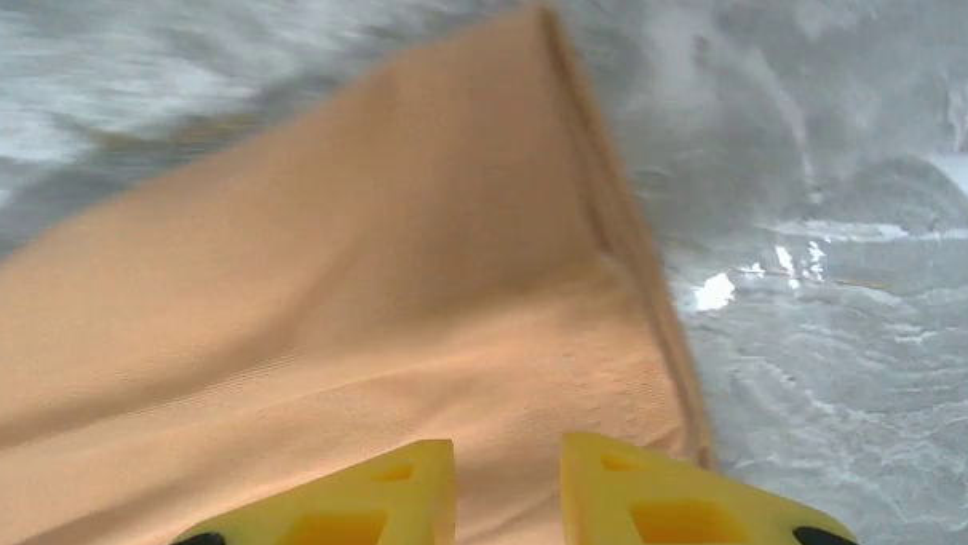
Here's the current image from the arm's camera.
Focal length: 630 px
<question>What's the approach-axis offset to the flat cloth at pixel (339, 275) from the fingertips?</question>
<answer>0.038 m.</answer>
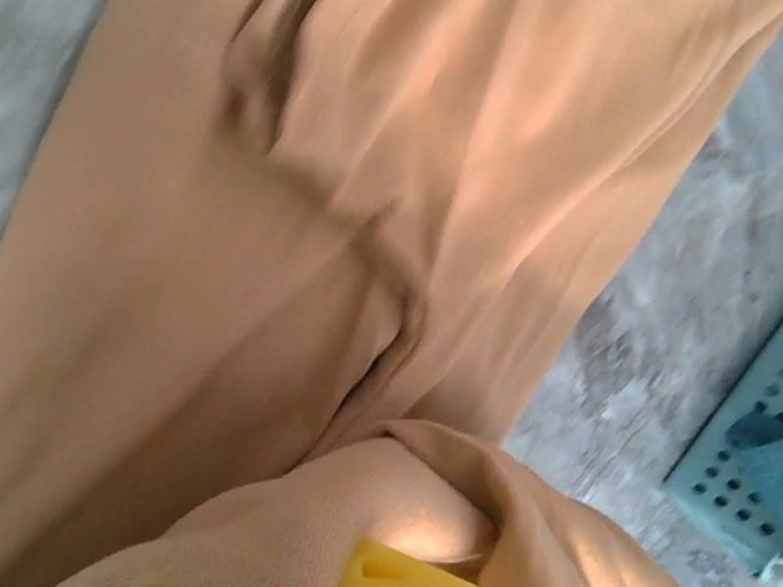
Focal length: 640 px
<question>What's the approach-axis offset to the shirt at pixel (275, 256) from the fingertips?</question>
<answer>0.079 m.</answer>
